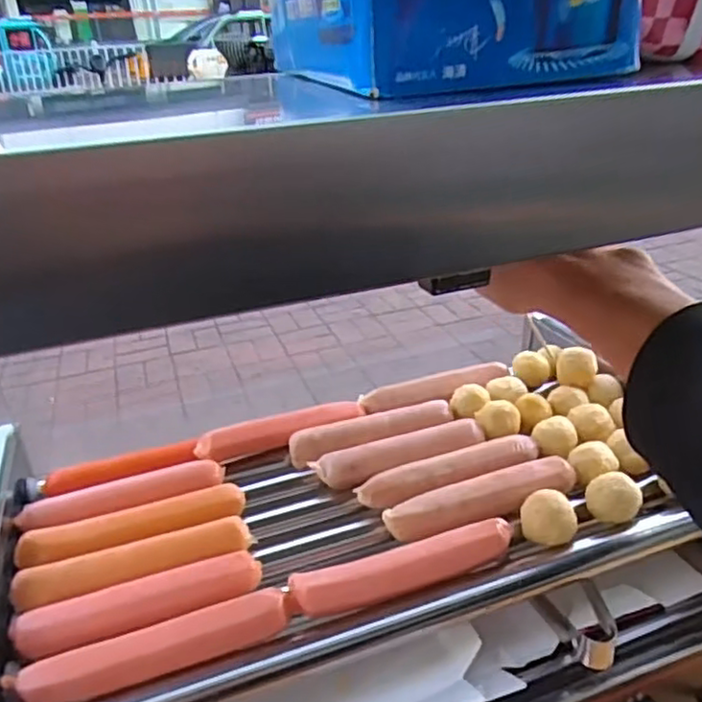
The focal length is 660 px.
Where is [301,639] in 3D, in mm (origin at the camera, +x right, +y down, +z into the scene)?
(-28, 165, 377)

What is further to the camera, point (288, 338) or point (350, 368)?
point (288, 338)

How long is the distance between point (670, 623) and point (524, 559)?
140 millimetres

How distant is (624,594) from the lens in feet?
1.533

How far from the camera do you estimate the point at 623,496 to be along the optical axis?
42.1 centimetres

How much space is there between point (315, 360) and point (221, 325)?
57.9 cm

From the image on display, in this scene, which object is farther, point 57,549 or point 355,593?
point 57,549

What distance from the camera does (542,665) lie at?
1.374 feet

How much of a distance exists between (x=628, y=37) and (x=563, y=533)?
28.0 cm

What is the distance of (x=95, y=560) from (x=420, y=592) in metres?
0.197

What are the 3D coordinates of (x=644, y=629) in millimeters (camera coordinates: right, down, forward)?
(204, 194, 457)

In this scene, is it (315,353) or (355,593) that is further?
(315,353)

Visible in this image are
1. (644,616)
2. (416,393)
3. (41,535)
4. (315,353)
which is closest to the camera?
(41,535)

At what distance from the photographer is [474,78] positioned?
0.251m

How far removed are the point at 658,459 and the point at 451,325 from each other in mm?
2211

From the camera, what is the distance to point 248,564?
39.8 cm

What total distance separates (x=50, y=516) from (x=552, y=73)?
0.411m

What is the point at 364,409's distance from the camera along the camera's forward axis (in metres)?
0.556

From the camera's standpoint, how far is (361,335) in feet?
8.424

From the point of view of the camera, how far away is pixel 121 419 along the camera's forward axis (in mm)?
2068

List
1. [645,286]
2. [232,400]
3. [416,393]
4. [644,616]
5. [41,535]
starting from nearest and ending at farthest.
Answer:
[645,286], [41,535], [644,616], [416,393], [232,400]

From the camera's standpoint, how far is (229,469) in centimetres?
50.6

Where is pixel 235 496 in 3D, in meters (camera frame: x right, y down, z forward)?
(-0.080, 0.101, 0.457)
